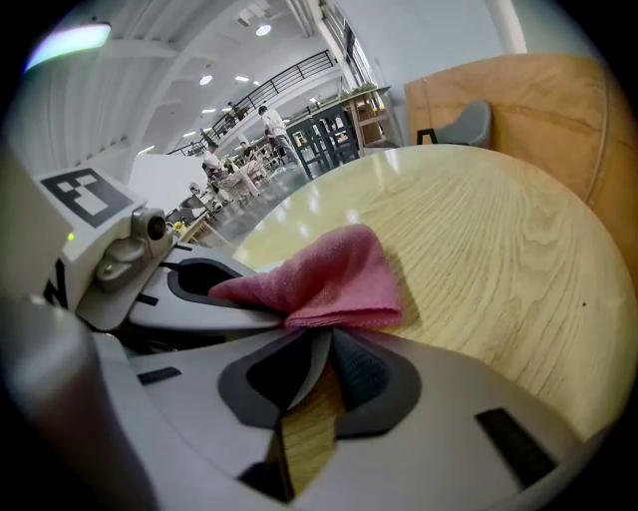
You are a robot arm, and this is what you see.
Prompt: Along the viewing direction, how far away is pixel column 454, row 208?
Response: 12.9 centimeters

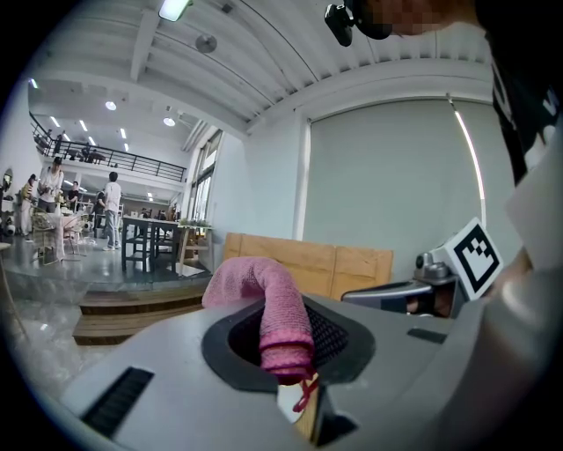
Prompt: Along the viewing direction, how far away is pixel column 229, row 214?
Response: 210.3 centimeters

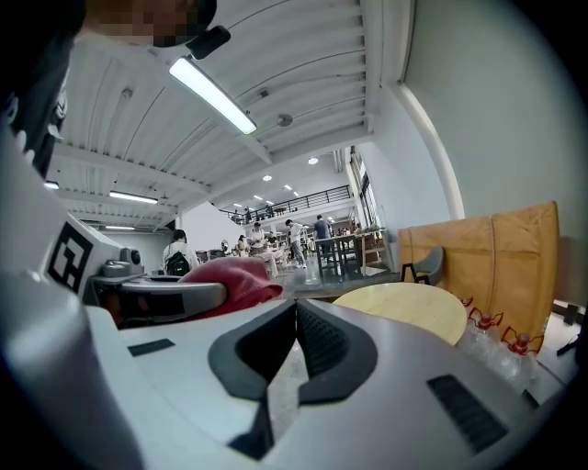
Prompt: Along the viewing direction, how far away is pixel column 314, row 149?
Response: 228.8 centimeters

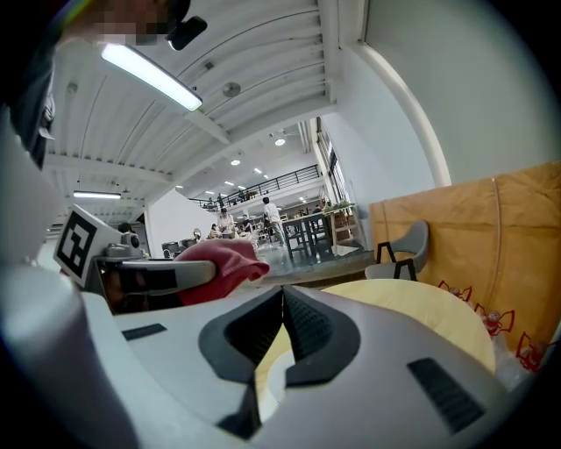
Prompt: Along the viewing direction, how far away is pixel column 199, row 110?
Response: 138.3 centimeters

